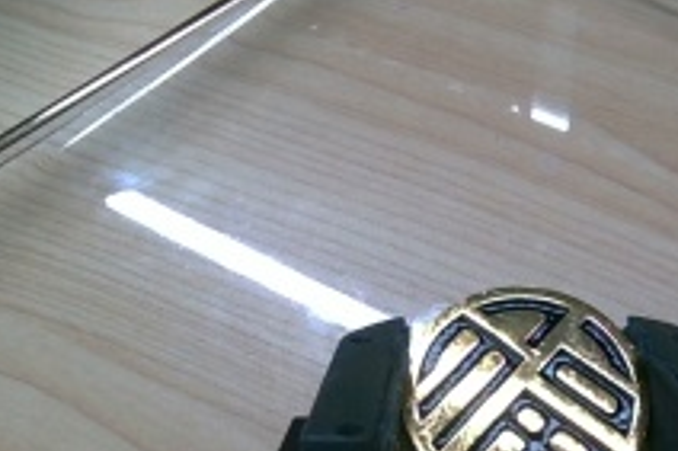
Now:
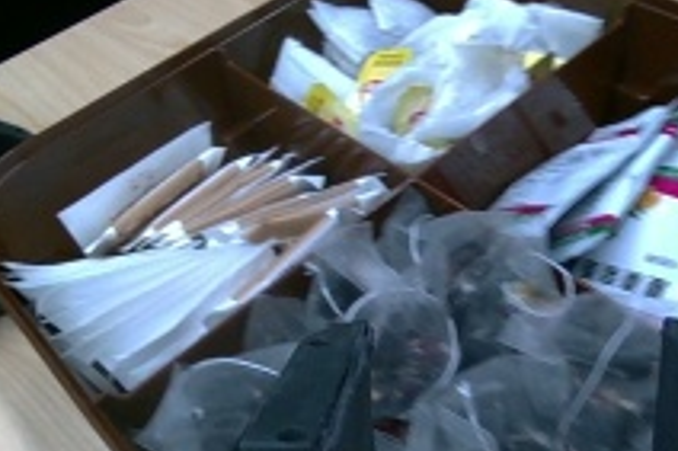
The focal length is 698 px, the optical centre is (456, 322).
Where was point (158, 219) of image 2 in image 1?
out of view
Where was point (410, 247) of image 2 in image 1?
out of view
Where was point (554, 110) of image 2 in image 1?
out of view
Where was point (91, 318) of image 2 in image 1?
out of view
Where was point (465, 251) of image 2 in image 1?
out of view
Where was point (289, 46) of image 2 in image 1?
out of view
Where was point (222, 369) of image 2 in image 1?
out of view
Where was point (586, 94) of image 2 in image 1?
out of view
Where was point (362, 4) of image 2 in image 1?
out of view
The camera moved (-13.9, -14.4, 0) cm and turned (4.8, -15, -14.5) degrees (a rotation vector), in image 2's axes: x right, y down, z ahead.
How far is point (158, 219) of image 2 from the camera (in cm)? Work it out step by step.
In image 1: out of view, so can't triangulate
Depth ≈ 27.1 cm
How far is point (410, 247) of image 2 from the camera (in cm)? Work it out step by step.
In image 1: out of view, so can't triangulate
Depth ≈ 22.0 cm
